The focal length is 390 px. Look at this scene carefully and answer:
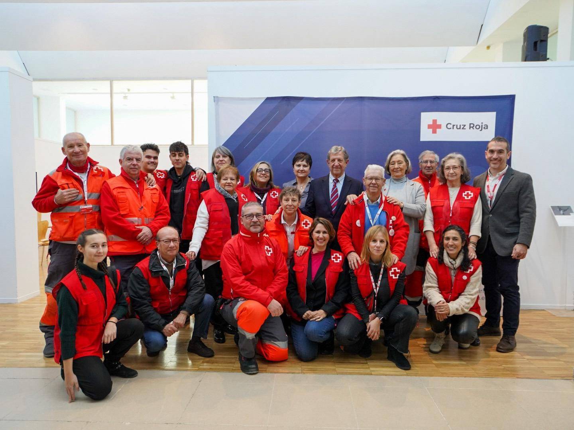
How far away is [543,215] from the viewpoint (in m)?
4.13

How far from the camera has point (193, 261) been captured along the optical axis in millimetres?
3008

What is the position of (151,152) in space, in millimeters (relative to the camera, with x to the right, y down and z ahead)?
(-1234, -569, 3533)

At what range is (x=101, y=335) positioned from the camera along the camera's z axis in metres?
2.45

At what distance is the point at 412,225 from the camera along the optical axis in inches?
134

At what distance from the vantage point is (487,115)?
4.08 metres

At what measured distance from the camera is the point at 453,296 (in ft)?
9.93

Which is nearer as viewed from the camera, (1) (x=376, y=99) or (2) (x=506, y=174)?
(2) (x=506, y=174)

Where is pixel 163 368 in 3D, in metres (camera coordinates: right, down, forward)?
(-0.88, 1.09, 2.76)

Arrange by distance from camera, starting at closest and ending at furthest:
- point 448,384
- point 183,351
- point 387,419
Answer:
point 387,419 → point 448,384 → point 183,351

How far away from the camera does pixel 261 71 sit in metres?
4.20

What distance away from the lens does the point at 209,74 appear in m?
4.29

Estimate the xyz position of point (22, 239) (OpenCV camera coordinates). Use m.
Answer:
(-3.04, 0.28, 4.45)

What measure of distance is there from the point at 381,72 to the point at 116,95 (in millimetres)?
6830

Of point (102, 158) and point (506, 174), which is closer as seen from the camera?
point (506, 174)

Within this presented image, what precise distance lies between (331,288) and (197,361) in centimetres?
114

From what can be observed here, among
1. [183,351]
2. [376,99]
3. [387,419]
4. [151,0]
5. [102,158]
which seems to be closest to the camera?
[387,419]

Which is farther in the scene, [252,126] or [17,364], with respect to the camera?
[252,126]

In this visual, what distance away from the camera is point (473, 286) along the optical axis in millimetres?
3010

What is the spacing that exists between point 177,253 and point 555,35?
20.2ft

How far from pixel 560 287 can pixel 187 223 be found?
3975 millimetres

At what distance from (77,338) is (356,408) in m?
1.71

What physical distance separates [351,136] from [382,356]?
2.29 m
